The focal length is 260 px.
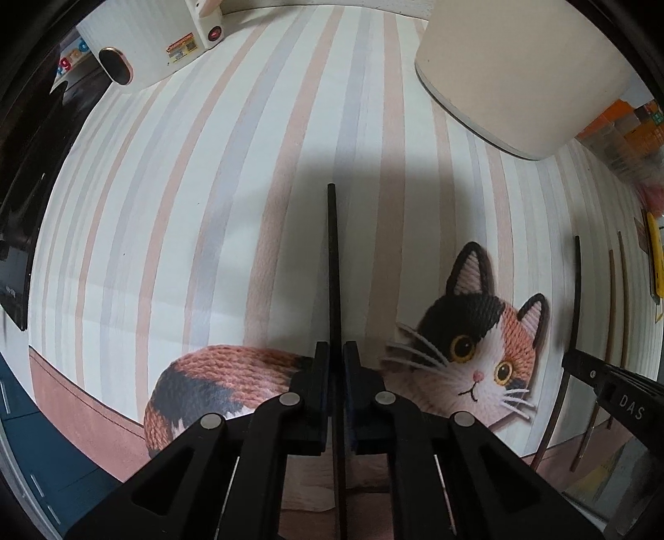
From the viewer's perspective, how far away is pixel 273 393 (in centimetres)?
11.7

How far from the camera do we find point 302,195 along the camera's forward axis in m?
0.13

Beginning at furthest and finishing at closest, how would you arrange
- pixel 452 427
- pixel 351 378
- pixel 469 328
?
pixel 469 328 > pixel 351 378 > pixel 452 427

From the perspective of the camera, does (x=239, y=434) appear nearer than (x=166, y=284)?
Yes

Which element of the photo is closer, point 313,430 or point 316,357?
point 313,430

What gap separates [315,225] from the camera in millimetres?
128

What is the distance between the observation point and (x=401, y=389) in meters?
0.12

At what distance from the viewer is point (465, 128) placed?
5.39 inches

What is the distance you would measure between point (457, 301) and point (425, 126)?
0.370 feet

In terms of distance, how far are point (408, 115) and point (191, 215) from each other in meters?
0.15

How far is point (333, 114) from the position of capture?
137mm

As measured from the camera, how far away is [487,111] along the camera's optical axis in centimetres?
12.5

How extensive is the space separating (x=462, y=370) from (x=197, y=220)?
6.64 inches

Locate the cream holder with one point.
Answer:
(518, 71)

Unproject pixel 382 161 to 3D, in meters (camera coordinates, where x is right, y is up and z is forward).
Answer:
(0.028, 0.069, 0.132)

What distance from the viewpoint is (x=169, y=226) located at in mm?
127

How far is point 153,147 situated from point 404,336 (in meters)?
0.21

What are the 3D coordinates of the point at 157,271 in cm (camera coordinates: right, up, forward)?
(-10.3, 0.6, 12.4)
